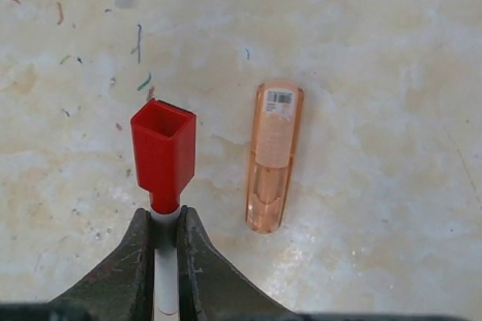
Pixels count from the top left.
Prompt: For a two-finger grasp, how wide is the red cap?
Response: 0.016 m

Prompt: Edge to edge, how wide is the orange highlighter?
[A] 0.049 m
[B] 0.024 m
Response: [B] 0.024 m

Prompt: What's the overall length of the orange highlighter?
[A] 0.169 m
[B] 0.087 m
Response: [B] 0.087 m

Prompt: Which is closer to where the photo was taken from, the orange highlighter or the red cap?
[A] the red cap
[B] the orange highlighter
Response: [A] the red cap

